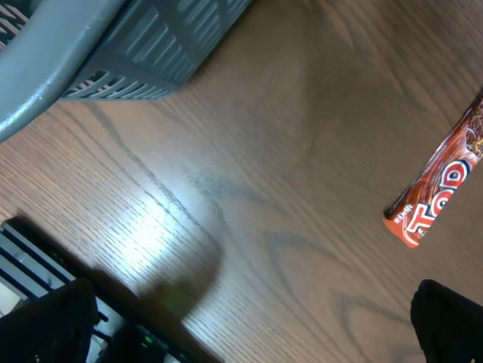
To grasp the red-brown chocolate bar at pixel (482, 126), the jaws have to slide right.
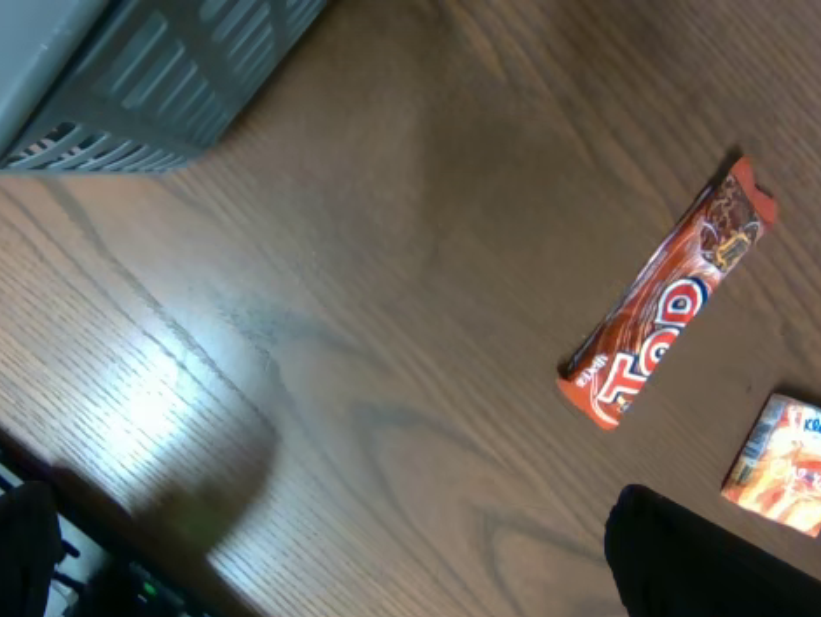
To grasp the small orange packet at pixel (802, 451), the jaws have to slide right.
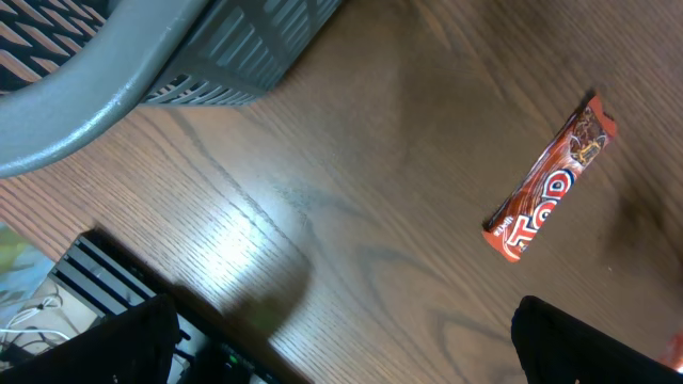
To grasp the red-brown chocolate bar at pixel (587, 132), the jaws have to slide right.
